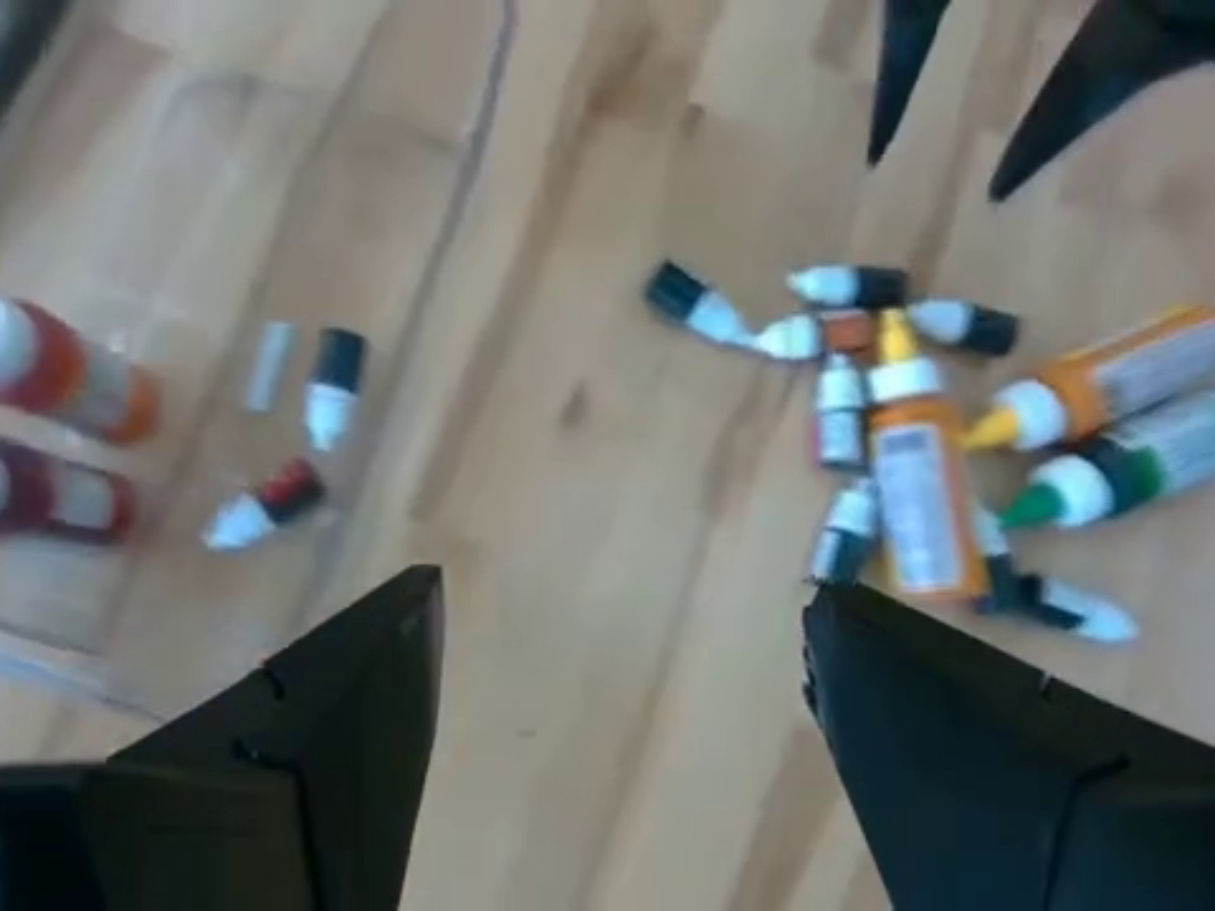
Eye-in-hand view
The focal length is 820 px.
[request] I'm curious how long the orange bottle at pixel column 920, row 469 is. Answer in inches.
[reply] approx. 5 inches
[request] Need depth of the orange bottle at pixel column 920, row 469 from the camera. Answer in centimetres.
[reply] approx. 35 centimetres
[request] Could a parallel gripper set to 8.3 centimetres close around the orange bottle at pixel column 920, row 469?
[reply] yes
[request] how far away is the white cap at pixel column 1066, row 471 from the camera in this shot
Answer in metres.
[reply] approx. 0.36 metres
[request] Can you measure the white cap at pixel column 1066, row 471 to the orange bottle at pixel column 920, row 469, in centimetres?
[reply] approx. 7 centimetres
